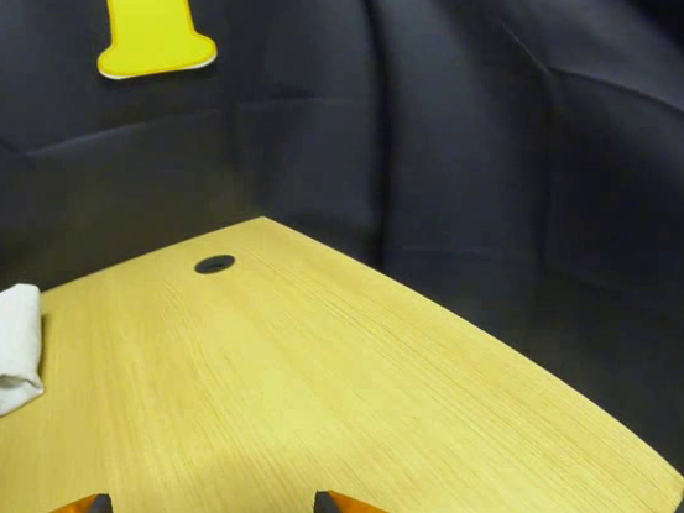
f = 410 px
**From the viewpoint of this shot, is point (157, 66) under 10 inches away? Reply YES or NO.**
NO

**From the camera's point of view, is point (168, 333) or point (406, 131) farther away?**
point (406, 131)

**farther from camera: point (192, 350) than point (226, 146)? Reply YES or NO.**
NO

